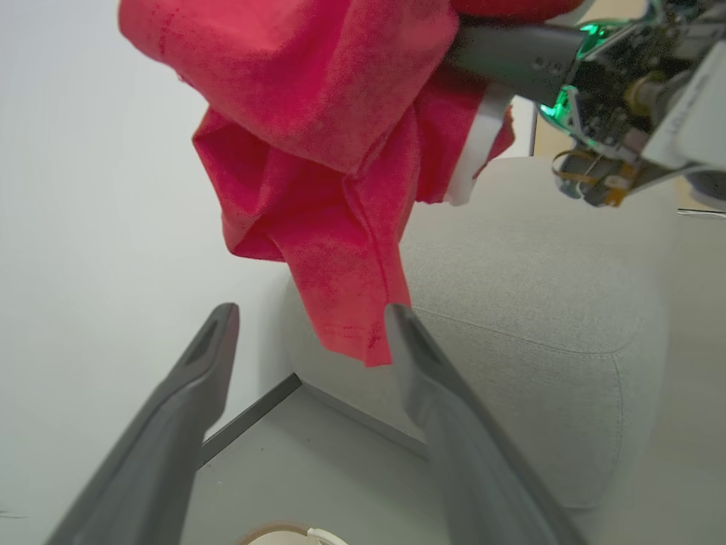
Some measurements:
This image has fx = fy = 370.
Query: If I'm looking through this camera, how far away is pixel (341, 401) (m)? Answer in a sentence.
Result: The range from the camera to pixel (341, 401) is 0.676m.
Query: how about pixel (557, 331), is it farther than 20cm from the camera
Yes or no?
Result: Yes
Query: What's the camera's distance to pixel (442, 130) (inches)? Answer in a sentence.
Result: Looking through the camera, pixel (442, 130) is about 5.1in away.
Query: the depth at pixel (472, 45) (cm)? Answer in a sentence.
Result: Pixel (472, 45) appears at a camera distance of 11.6cm.
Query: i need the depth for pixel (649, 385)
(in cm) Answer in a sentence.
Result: Pixel (649, 385) is at a depth of 43.1cm.
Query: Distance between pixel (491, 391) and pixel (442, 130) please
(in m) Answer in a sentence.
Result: The real-world distance between pixel (491, 391) and pixel (442, 130) is approximately 0.397m.
